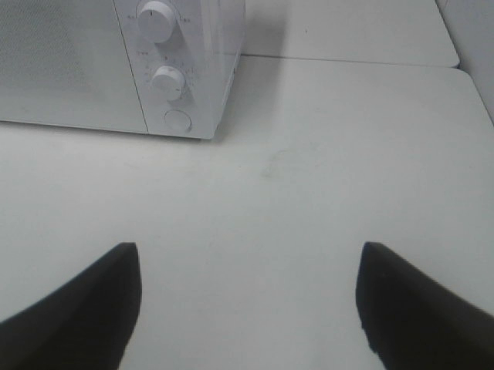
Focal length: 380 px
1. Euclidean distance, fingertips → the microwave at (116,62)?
Around 0.41 m.
